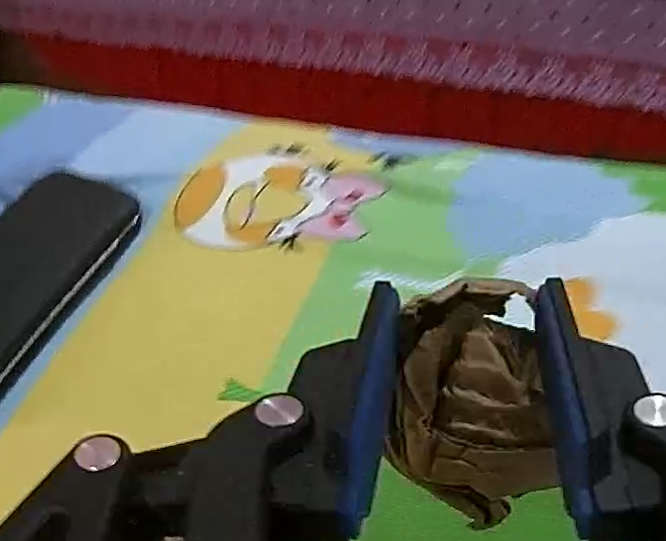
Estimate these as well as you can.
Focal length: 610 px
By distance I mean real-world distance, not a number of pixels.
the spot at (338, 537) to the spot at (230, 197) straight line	25.7 cm.
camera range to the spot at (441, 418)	12.4 cm.
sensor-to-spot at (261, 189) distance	31.3 cm.
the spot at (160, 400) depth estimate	23.5 cm.
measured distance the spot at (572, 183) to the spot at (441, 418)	20.8 cm.
